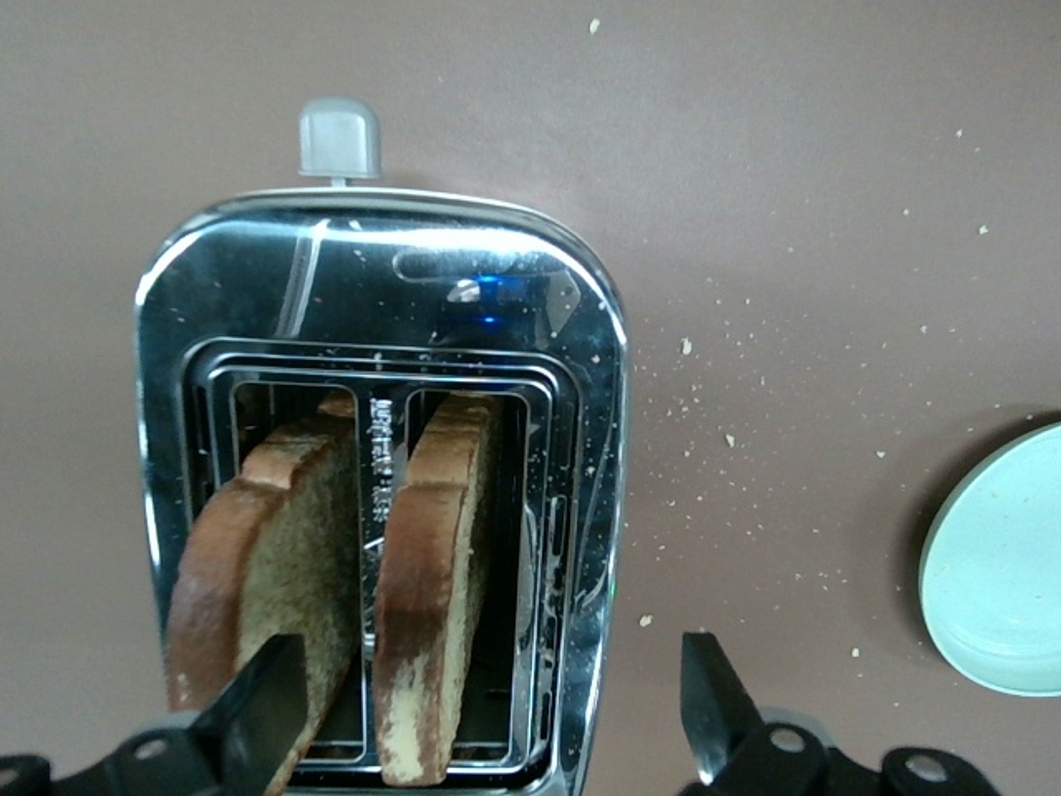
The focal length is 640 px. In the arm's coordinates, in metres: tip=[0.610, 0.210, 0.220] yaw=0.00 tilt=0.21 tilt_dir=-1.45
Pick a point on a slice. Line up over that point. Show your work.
Slice: at (433, 571)
Where the gripper would land: (500, 541)
Gap right in the picture ~ -0.014 m
Gap up in the picture ~ 0.021 m, after correcting for the viewing angle (in raw pixels, the point is below the landing spot)
Picture right, in the arm's axes = (cos(yaw), sin(yaw)) = (cos(0.00), sin(0.00)) = (1.000, 0.000)
Picture up, in the arm's axes = (-sin(yaw), cos(yaw)) = (0.000, 1.000)
Move = gap right * picture right + gap up * picture up = -0.014 * (1.000, 0.000) + 0.021 * (0.000, 1.000) = (-0.014, 0.021) m
Goal = tip + move = (0.610, 0.210) + (-0.014, 0.021) = (0.596, 0.231) m
Distance to move = sqrt((-0.014)**2 + 0.021**2) = 0.025 m
Already lined up (within 0.02 m)? 0.025 >= 0.02, so no
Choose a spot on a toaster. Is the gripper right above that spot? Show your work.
Toaster: at (392, 297)
Where the gripper would land: (500, 541)
Gap right in the picture ~ -0.027 m
Gap up in the picture ~ 0.084 m
Picture right, in the arm's axes = (cos(yaw), sin(yaw)) = (cos(0.00), sin(0.00)) = (1.000, 0.000)
Picture up, in the arm's axes = (-sin(yaw), cos(yaw)) = (0.000, 1.000)
Move = gap right * picture right + gap up * picture up = -0.027 * (1.000, 0.000) + 0.084 * (0.000, 1.000) = (-0.027, 0.084) m
Goal = tip + move = (0.610, 0.210) + (-0.027, 0.084) = (0.583, 0.294) m
Distance to move = sqrt((-0.027)**2 + 0.084**2) = 0.088 m
Lined up (within 0.02 m)? 0.088 >= 0.02, so no
